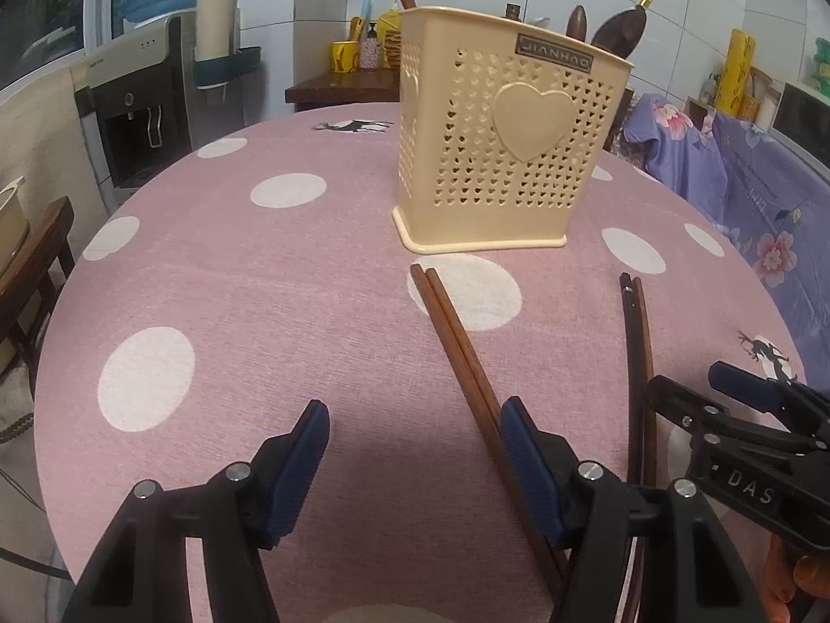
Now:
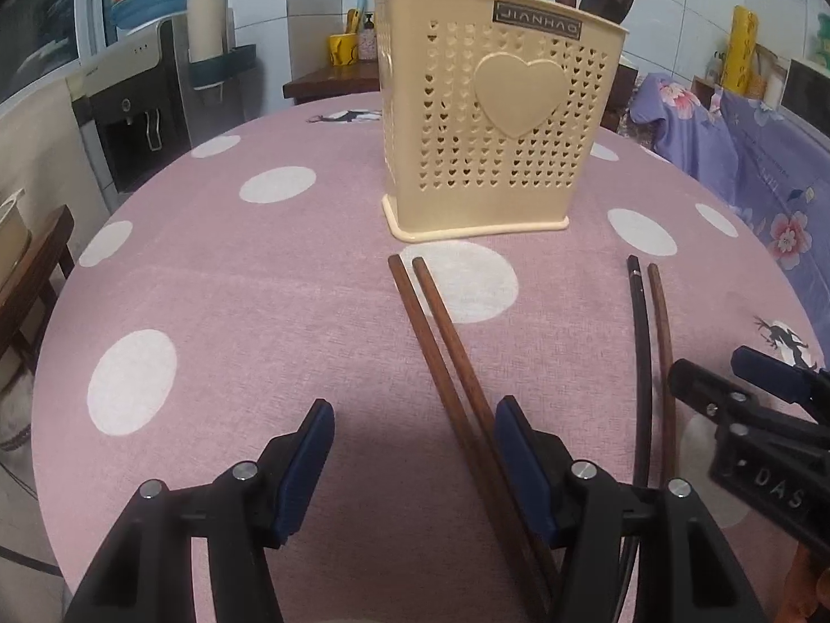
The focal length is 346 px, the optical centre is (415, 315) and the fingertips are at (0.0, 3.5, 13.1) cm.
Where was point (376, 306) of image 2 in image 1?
[392, 313]
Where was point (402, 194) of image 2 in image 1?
[416, 208]
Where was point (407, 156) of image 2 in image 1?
[425, 174]
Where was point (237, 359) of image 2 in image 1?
[258, 358]
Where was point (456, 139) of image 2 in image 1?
[471, 160]
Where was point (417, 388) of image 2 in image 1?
[434, 390]
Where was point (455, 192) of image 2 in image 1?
[466, 208]
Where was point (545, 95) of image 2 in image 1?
[555, 123]
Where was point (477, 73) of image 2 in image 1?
[496, 100]
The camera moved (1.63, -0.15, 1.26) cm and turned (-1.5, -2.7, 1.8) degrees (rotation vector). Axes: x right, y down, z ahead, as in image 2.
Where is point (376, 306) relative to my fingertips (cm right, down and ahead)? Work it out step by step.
Match in image 1: (392, 313)
Lens distortion: small
Without the rotation = (392, 313) rotated by (1.5, 2.7, -1.8) degrees = (408, 304)
Parallax in x = 408 - 376 = 32 px
Pixels from centre = 408 - 415 = -7 px
Depth = (focal length × move right - pixels from centre × move ahead) / parallax = (346 × 1.63 - (-7) × 1.26) / 32 = (563.98 - (-8.82)) / 32 = 572.8 / 32 = 17.9 cm
Right of the camera = (x - centre x) × depth / focal length = (376 - 415) × 17.9 / 346 = -2.0 cm
Down from the camera = (y - centre y) × depth / focal length = (306 - 315) × 17.9 / 346 = -0.5 cm
From the fingertips = (right, down, depth) - fingertips = (-2.0, -0.5, 17.9) - (0.0, 3.5, 13.1) = (-2.0, -4.0, 4.8) cm
If I closed now, would that point be between the fingertips? no
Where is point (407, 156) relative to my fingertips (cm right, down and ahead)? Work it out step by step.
Match in image 1: (425, 174)
Lens distortion: small
Without the rotation = (425, 174) rotated by (1.5, 2.7, -1.8) degrees = (437, 162)
Parallax in x = 437 - 407 = 30 px
Pixels from centre = 437 - 415 = 22 px
Depth = (focal length × move right - pixels from centre × move ahead) / parallax = (346 × 1.63 - 22 × 1.26) / 30 = (563.98 - 27.72) / 30 = 536.26 / 30 = 17.9 cm
Right of the camera ≈ -0.5 cm
Down from the camera ≈ -8.9 cm
From the fingertips = (right, down, depth) - fingertips = (-0.5, -8.9, 17.9) - (0.0, 3.5, 13.1) = (-0.5, -12.4, 4.8) cm
If I closed now, would that point be between the fingertips? no
